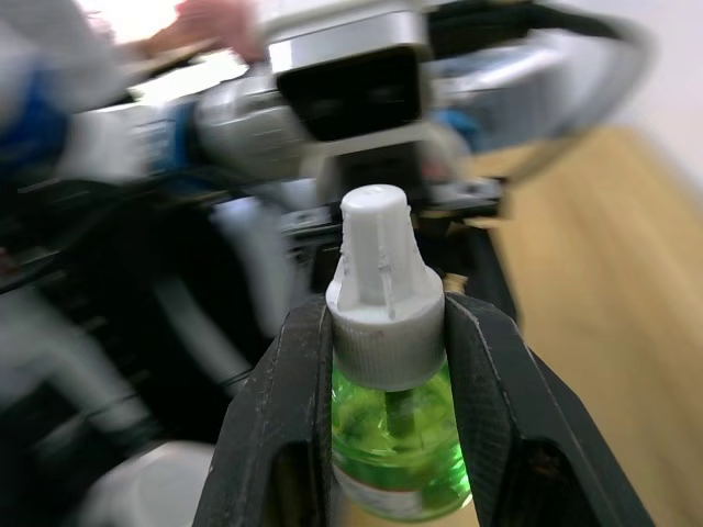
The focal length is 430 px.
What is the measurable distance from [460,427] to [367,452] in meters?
0.03

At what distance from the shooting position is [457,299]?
9.1 cm

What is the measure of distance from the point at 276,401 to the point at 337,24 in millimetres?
105

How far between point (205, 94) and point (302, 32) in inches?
7.72

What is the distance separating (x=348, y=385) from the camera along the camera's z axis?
0.320 feet

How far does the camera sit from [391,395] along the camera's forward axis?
99mm

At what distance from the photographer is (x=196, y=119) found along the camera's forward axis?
0.944 ft

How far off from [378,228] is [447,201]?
7.7 cm

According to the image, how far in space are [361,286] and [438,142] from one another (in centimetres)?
8.9

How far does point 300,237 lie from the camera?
16.8 centimetres

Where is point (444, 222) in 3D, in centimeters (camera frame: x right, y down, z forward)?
(3.4, -1.4, 15.4)

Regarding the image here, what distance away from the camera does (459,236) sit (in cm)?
15.3

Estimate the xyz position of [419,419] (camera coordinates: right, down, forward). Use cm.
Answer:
(1.6, 3.7, 10.0)

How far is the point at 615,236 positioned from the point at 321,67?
393 mm

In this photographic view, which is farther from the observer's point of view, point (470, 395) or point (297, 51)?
point (297, 51)

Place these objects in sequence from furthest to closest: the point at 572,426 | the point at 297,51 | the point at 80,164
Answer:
the point at 80,164 → the point at 297,51 → the point at 572,426

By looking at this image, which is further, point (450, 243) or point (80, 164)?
point (80, 164)

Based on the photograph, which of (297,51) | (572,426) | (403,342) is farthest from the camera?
(297,51)

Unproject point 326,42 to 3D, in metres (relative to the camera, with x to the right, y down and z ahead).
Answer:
(-0.007, -0.061, 0.119)

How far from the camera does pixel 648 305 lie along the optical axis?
334mm

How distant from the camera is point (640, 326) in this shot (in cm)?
32.1

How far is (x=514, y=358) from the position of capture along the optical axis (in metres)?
0.07
